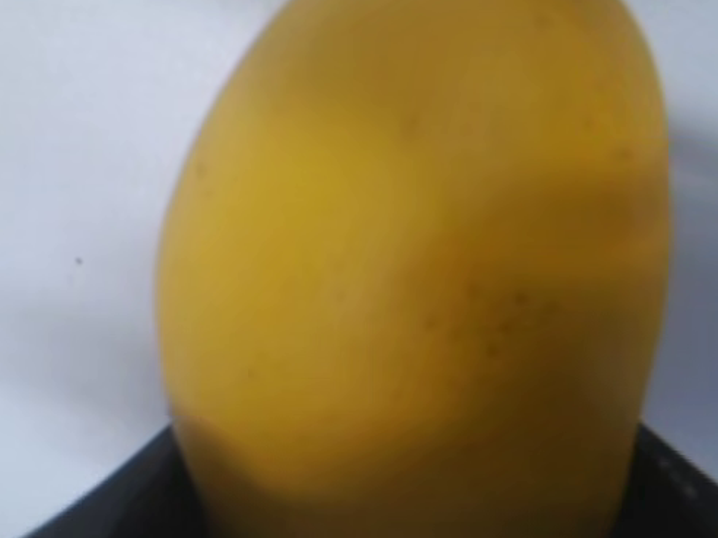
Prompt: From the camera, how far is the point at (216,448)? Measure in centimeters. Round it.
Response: around 9 cm

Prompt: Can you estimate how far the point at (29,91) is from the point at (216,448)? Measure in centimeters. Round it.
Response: around 7 cm

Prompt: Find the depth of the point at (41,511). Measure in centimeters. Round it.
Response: around 15 cm

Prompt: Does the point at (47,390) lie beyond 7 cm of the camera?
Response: yes

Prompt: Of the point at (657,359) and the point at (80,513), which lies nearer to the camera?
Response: the point at (80,513)

